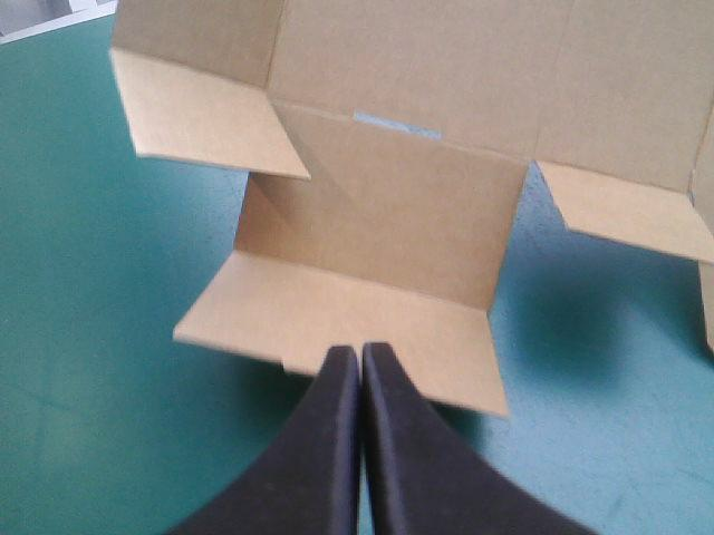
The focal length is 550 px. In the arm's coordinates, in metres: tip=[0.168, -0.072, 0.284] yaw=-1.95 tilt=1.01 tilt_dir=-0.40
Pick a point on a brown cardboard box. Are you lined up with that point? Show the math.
Brown cardboard box: pixel (405, 156)
Where the gripper would land if lowered straight down: below the image
Error right in the image ≈ 0.035 m
Error up in the image ≈ 0.194 m
Image right, in the arm's axes = (cos(yaw), sin(yaw)) = (cos(-1.95), sin(-1.95)) = (-0.370, -0.929)
Image up, in the arm's axes = (-sin(yaw), cos(yaw)) = (0.929, -0.370)
Move = error right × image right + error up × image up = 0.035 × (-0.370, -0.929) + 0.194 × (0.929, -0.370) = (0.167, -0.104) m
New position = tip + move = (0.168, -0.072) + (0.167, -0.104) = (0.335, -0.176) m
Distance to move = √(0.167² + (-0.104)²) = 0.197 m
Lined up (within 0.02 m)? 0.197 ≥ 0.02, so no
